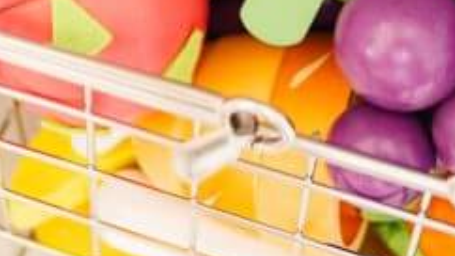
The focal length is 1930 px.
Query: What depth would a depth sensor at the camera report for the round orange toy at (292, 96)? Use a full sentence.
Result: The round orange toy at (292, 96) is at a depth of 40.5 centimeters.
Query: Camera distance of the point at (322, 78)? Use a full sentence.
Result: The camera is separated from the point at (322, 78) by 40.7 centimeters.
Query: What distance separates the point at (145, 159) from the camera? Use a full sentence.
Result: Looking through the camera, the point at (145, 159) is about 41.8 centimeters away.
Query: At what distance from the camera does the point at (121, 29) appear? Use a full sentence.
Result: Looking through the camera, the point at (121, 29) is about 39.2 centimeters away.
Query: Determine the distance from the round orange toy at (292, 96) to the point at (322, 78). Use a full sentence.
Result: The distance separating the round orange toy at (292, 96) and the point at (322, 78) is roughly 0.8 centimeters.
